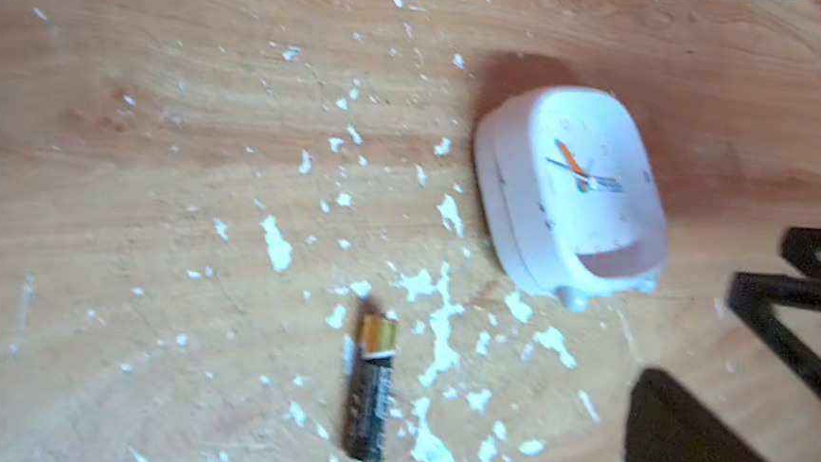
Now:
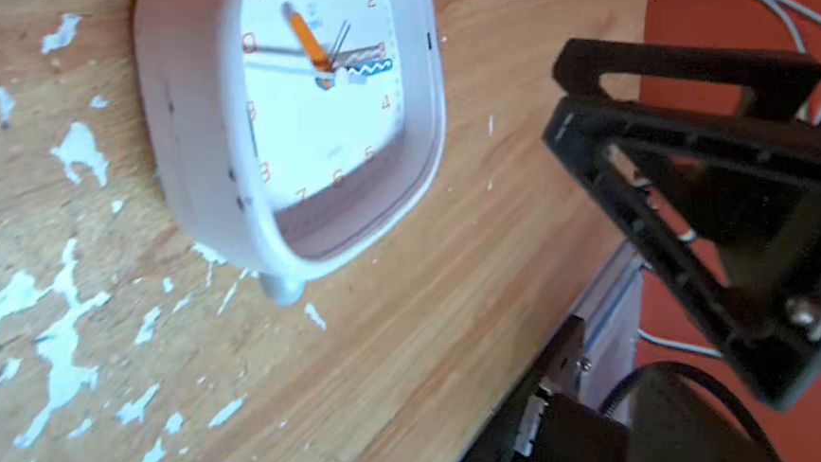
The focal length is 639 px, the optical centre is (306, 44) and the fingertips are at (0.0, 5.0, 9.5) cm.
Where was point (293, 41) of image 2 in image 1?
[563, 160]
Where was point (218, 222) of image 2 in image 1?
[533, 248]
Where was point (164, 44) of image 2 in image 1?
[496, 145]
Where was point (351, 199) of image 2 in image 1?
[608, 264]
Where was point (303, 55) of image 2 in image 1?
[569, 169]
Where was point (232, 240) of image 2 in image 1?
[542, 259]
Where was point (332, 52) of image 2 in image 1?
[586, 173]
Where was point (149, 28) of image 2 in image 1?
[484, 147]
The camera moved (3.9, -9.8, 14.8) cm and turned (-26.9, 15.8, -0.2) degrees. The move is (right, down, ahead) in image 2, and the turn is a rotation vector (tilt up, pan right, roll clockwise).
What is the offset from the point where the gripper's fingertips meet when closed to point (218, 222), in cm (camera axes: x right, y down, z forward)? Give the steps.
In image 1: (533, 248)
Lens distortion: small
Without the rotation = (533, 248) rotated by (26.9, -15.8, 0.2) degrees = (341, -63)
Parallax in y = -63 − 222 = -285 px
Pixels from centre = -63 − 44 = -107 px
Depth = (focal length × move down − pixels from centre × move ahead) ÷ parallax = (639 × (-9.8) − (-107) × 14.8) ÷ (-285) = (-6262.2 − (-1583.6)) ÷ (-285) = -4678.6 ÷ (-285) = 16.4 cm
Right of the camera ≈ -2.3 cm
Down from the camera ≈ 4.3 cm
Offset = (right, down, depth) − fingertips = (-2.3, 4.3, 16.4) − (0.0, 5.0, 9.5) = (-2.3, -0.7, 6.9) cm
Between the fingers? no
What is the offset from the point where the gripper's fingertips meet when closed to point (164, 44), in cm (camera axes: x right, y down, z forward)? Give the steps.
In image 1: (496, 145)
Lens distortion: small
Without the rotation = (496, 145) rotated by (26.9, -15.8, 0.2) degrees = (315, -162)
Parallax in y = -162 − 44 = -206 px
Pixels from centre = -162 − 44 = -206 px
Depth = (focal length × move down − pixels from centre × move ahead) ÷ parallax = (639 × (-9.8) − (-206) × 14.8) ÷ (-206) = (-6262.2 − (-3048.8)) ÷ (-206) = -3213.4 ÷ (-206) = 15.6 cm
Right of the camera = (x − centre x) × depth ÷ focal length = (164 − 306) × 15.6 ÷ 639 = -3.5 cm
Down from the camera = (y − centre y) × depth ÷ focal length = (44 − 44) × 15.6 ÷ 639 = 0.0 cm
Offset = (right, down, depth) − fingertips = (-3.5, 0.0, 15.6) − (0.0, 5.0, 9.5) = (-3.5, -5.0, 6.1) cm
Between the fingers? no
